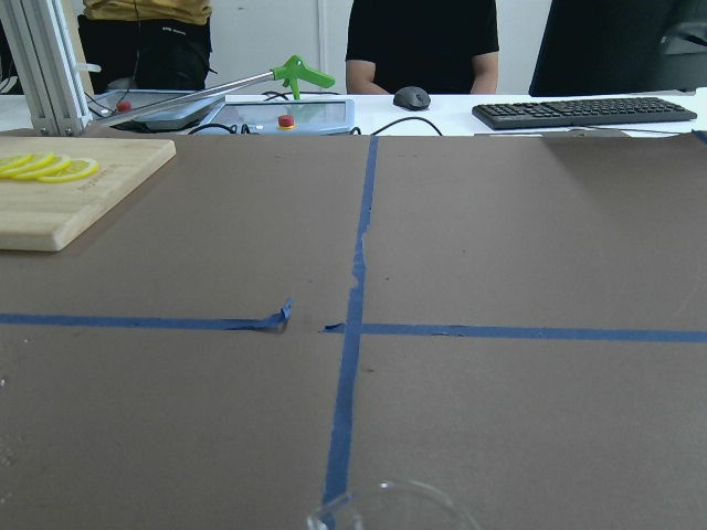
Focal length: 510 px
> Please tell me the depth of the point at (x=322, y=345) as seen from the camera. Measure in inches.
12.0 inches
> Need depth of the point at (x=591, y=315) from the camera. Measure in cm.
32.8 centimetres
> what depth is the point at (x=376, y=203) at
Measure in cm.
47.8 centimetres
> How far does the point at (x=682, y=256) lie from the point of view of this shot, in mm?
391 millimetres
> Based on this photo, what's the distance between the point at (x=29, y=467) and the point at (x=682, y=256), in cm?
44.1 centimetres
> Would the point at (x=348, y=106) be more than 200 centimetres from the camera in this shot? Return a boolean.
False
